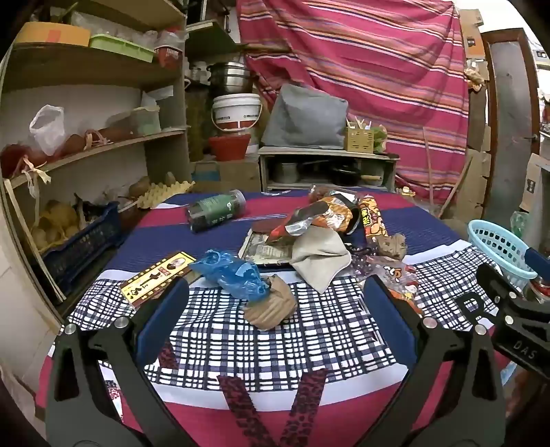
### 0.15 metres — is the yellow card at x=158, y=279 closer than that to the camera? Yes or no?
No

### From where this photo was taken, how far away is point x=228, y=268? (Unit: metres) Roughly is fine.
0.23

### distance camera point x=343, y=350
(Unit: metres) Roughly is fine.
0.18

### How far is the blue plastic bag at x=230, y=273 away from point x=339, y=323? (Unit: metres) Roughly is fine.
0.13

